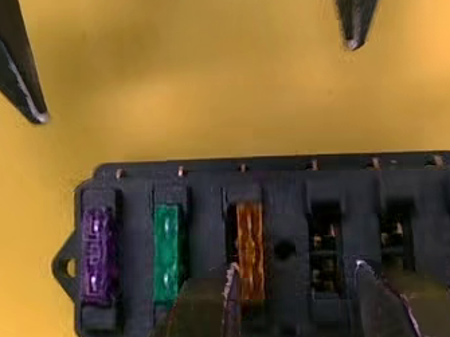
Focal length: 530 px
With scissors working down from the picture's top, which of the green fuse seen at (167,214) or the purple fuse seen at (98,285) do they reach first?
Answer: the green fuse
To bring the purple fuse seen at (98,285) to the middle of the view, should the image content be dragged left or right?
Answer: right
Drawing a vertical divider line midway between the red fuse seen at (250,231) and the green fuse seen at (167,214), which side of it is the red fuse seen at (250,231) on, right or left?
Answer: right
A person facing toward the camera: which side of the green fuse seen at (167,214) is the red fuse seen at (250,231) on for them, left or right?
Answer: left
